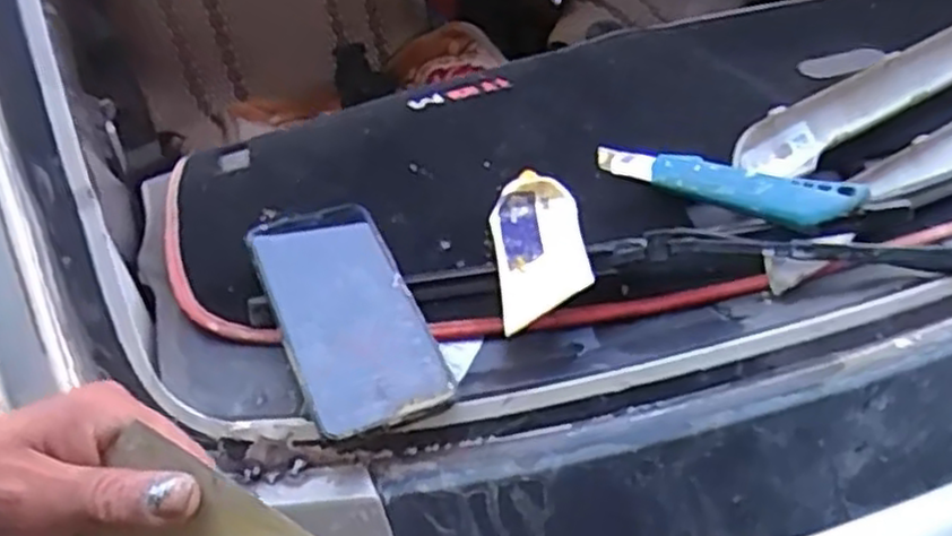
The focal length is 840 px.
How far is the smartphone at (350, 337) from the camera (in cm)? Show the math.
Edges: (309, 213), (394, 426)
Real size parallel to the image plane ≈ 13.3 cm
Apparent size = √((394 - 309)² + (426 - 213)²) = 229 px
Distance = focal length · real size / apparent size = 840 · 13.3 / 229 = 48.8 cm
